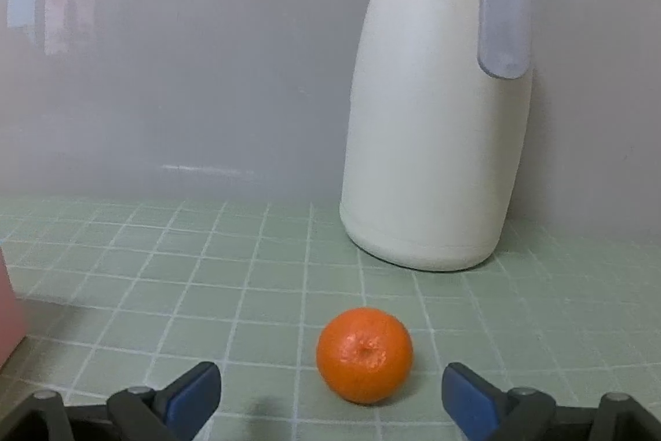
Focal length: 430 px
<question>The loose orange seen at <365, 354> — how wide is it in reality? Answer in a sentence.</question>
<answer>Edge to edge, the loose orange seen at <365, 354> spans 40 millimeters.</answer>
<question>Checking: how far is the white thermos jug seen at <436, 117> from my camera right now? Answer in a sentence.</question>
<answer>Looking through the camera, the white thermos jug seen at <436, 117> is about 234 millimeters away.</answer>
